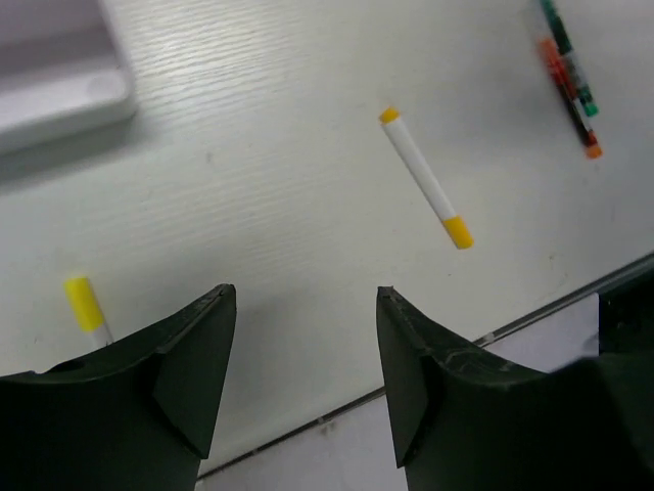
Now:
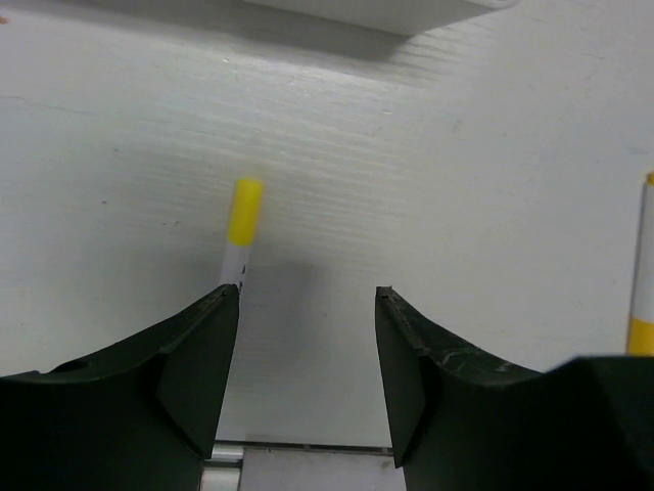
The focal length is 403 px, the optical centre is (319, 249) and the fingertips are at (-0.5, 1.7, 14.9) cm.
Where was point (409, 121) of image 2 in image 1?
[170, 173]
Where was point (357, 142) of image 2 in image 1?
[140, 209]
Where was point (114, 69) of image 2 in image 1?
out of view
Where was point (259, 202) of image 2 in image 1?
[91, 290]
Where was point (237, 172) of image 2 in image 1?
[60, 278]
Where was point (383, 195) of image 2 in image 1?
[188, 235]
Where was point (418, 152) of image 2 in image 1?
[193, 191]
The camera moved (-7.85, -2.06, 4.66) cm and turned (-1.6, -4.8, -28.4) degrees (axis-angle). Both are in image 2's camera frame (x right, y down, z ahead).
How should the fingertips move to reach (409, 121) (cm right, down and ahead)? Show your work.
Match in image 1: (170, 173)
Lens distortion: small
With the camera's turn undone = (170, 173) rotated by (1.6, 4.8, 28.4) degrees = (260, 111)
Parallax in x = 260 - 409 = -149 px
Pixels from centre = 260 - 319 = -59 px
Depth = (focal length · move right - pixels from centre · move ahead) / parallax = (403 · (-7.85) - (-59) · 4.66) / (-149) = (-3163.55 - (-274.94)) / (-149) = -2888.61 / (-149) = 19.4 cm
Right of the camera = (x - centre x) · depth / focal length = (409 - 319) · 19.4 / 403 = 4.3 cm
Down from the camera = (y - centre y) · depth / focal length = (121 - 249) · 19.4 / 403 = -6.2 cm
From the fingertips = (right, down, depth) - fingertips = (4.3, -6.2, 19.4) - (-0.5, 1.7, 14.9) = (4.8, -7.9, 4.5) cm
Between the fingers? no
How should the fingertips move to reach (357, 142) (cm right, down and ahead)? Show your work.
Match in image 1: (140, 209)
Lens distortion: small
With the camera's turn undone = (140, 209) rotated by (1.6, 4.8, 28.4) degrees = (219, 129)
Parallax in x = 219 - 357 = -138 px
Pixels from centre = 219 - 319 = -100 px
Depth = (focal length · move right - pixels from centre · move ahead) / parallax = (403 · (-7.85) - (-100) · 4.66) / (-138) = (-3163.55 - (-466)) / (-138) = -2697.55 / (-138) = 19.5 cm
Right of the camera = (x - centre x) · depth / focal length = (357 - 319) · 19.5 / 403 = 1.8 cm
Down from the camera = (y - centre y) · depth / focal length = (142 - 249) · 19.5 / 403 = -5.2 cm
From the fingertips = (right, down, depth) - fingertips = (1.8, -5.2, 19.5) - (-0.5, 1.7, 14.9) = (2.3, -6.9, 4.6) cm
Between the fingers? no
